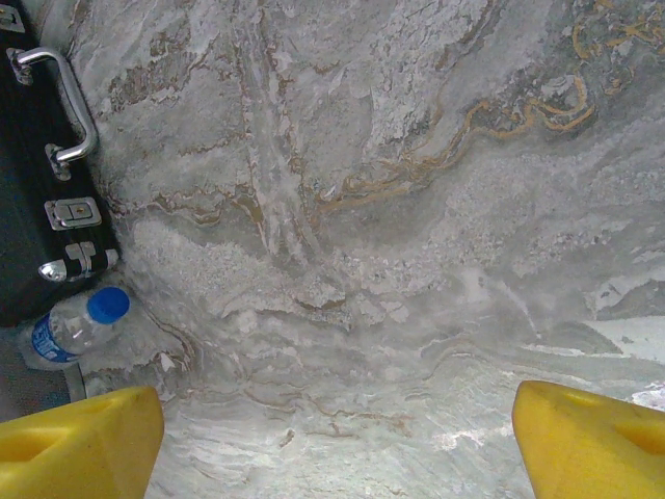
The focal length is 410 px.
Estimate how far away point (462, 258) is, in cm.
19.4
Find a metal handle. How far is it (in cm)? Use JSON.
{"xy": [33, 56], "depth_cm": 35.7}
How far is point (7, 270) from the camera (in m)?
0.381
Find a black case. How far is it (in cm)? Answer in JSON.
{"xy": [58, 243], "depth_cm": 33.9}
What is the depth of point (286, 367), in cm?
28.3
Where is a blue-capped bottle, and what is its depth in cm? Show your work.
Position in the image: (79, 324)
Edge pixels: (59, 302), (91, 351)
Apparent size = √((91 − 59)² + (351 − 302)²) = 59 px
Real size ≈ 5.4 cm
Depth = focal length × real size / apparent size = 410 × 5.4 / 59 = 37.5 cm
